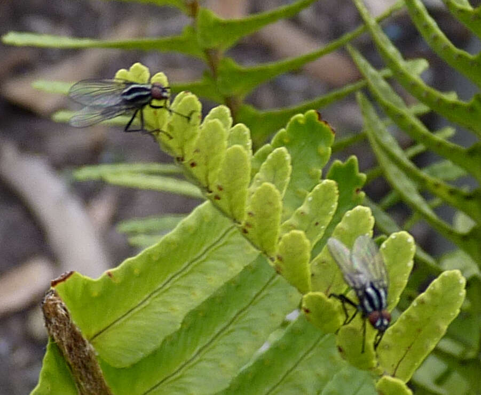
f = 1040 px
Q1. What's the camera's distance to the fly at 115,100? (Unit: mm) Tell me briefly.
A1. Maybe 102 mm.

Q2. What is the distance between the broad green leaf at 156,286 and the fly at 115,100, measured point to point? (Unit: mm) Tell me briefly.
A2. ~22 mm

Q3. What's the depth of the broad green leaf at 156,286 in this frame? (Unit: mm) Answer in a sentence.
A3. It's about 89 mm away.

